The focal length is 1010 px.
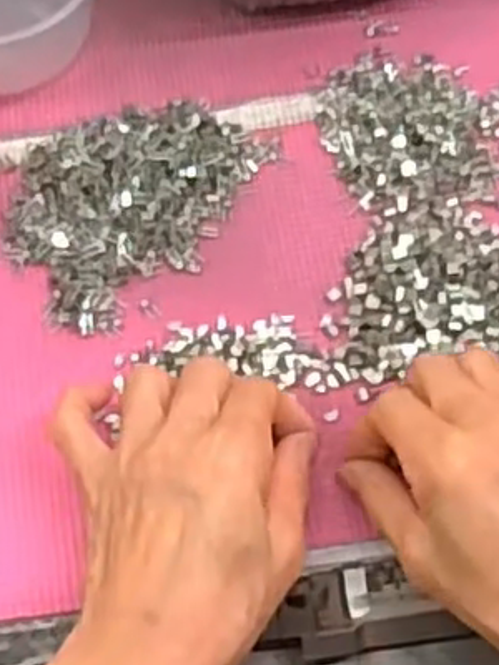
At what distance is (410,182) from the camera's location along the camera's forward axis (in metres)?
0.47

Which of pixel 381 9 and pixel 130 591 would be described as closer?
pixel 130 591

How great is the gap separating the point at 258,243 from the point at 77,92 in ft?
0.41

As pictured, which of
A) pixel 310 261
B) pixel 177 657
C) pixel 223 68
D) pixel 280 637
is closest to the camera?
pixel 177 657

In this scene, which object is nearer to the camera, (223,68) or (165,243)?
(165,243)

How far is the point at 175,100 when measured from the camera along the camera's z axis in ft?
1.63

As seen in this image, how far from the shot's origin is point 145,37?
1.715 ft

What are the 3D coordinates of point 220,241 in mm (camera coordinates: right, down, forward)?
(-13, -42, 467)

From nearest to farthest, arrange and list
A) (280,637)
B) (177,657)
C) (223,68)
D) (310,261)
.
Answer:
(177,657), (280,637), (310,261), (223,68)

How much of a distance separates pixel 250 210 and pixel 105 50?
120 mm

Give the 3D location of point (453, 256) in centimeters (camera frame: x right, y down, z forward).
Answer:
(9.0, -3.3, 43.9)

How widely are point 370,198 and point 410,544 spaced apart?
17.4cm

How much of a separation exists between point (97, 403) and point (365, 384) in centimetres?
11.1

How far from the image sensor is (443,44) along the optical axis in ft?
1.66

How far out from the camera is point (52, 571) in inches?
16.14

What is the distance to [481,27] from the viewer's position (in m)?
0.51

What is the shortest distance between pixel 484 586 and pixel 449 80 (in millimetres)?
263

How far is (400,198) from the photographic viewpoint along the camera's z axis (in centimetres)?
46.5

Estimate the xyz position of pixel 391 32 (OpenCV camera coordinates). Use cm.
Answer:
(7.2, -15.2, 51.0)

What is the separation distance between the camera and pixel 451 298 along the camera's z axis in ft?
1.43

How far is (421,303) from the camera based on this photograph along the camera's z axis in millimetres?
436

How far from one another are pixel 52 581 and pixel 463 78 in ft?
0.99

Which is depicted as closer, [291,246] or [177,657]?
[177,657]
